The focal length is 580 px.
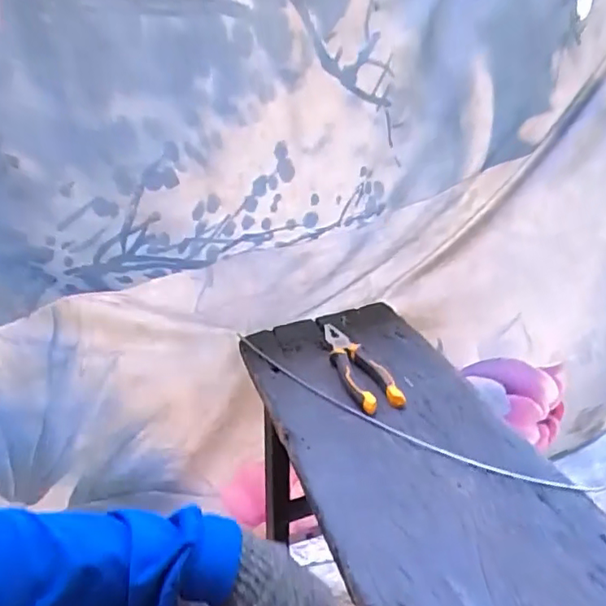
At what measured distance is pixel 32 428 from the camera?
2.262ft

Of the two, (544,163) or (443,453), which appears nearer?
(443,453)

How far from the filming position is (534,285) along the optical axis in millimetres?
934

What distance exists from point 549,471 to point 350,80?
48.3 centimetres

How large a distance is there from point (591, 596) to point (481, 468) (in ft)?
0.509

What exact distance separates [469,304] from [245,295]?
0.393 meters

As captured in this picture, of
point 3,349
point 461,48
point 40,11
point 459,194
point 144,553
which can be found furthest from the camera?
point 459,194

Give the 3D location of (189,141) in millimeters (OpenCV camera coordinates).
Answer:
(-121, -173, 625)

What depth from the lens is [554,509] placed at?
55.5 centimetres

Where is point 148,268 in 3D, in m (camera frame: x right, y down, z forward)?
(-0.182, -0.041, 0.683)

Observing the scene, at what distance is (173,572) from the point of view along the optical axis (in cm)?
37.2

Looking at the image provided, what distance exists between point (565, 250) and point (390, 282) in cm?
27.8

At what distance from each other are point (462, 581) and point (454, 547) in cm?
3.3

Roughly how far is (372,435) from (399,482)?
0.240 feet

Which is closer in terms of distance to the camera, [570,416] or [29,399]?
[29,399]

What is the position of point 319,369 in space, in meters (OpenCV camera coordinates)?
(0.022, 0.091, 0.791)

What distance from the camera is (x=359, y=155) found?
75.6cm

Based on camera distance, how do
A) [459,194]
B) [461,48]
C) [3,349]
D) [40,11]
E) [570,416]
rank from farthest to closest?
[570,416]
[459,194]
[461,48]
[3,349]
[40,11]

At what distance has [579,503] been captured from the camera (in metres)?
0.558

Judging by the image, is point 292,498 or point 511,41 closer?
point 511,41

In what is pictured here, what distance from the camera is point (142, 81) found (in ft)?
2.020

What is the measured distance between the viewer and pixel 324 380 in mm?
770

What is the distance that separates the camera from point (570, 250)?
0.915 meters
